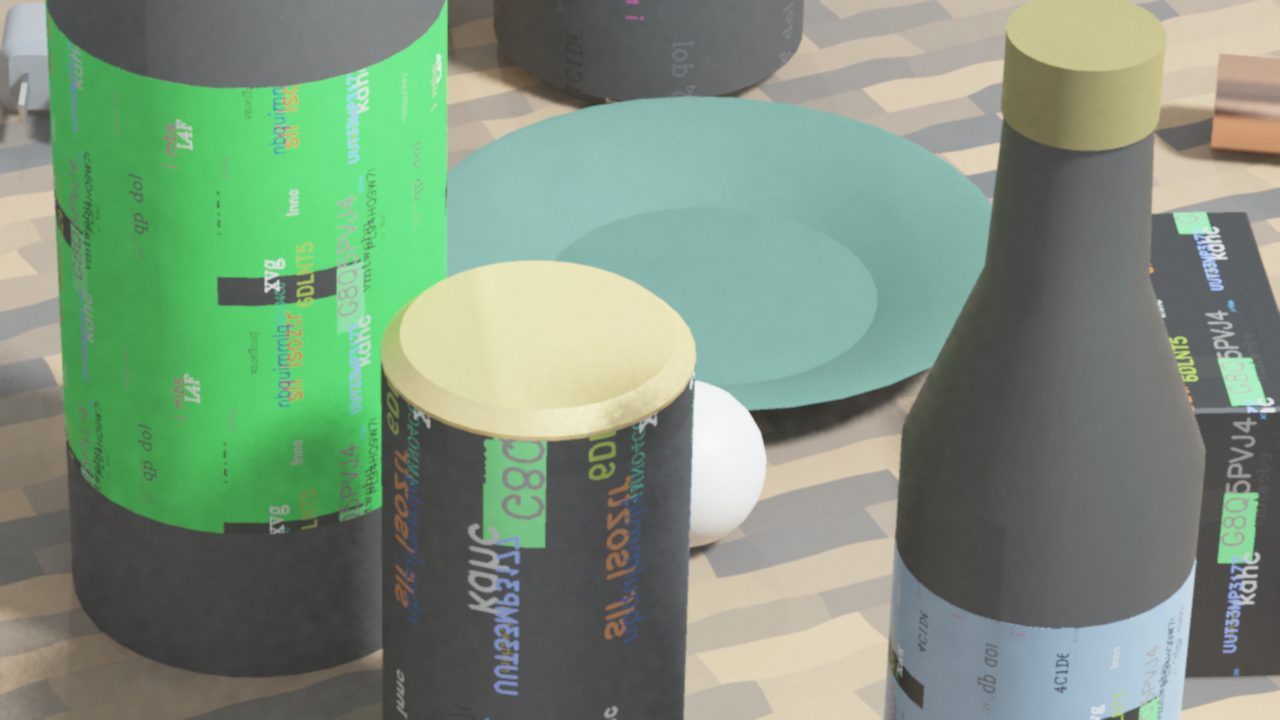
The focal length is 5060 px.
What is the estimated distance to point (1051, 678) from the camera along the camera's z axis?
0.991 meters

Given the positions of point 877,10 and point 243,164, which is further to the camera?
point 877,10

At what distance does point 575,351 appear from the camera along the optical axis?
1.052m

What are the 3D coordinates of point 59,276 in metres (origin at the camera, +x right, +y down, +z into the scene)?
(-0.131, -0.019, 1.140)

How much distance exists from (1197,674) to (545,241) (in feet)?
0.769

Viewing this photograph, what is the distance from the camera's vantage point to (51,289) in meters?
1.297

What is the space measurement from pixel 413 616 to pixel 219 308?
8.6 centimetres

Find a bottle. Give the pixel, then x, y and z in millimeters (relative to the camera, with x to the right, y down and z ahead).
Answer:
[1054,415], at (79, 11, 967)

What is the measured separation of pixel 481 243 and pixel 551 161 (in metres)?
0.043

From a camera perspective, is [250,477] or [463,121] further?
[463,121]

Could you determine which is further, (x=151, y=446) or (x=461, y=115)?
(x=461, y=115)

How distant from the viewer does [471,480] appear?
1041 millimetres

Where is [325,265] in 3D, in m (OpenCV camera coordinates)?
(-0.069, -0.021, 1.103)

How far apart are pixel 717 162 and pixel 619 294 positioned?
10.66 inches

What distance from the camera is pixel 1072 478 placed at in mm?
970

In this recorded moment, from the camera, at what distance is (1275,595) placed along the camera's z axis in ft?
3.788

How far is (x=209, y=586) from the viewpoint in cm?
114.5

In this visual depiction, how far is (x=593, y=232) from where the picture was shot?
1319 millimetres
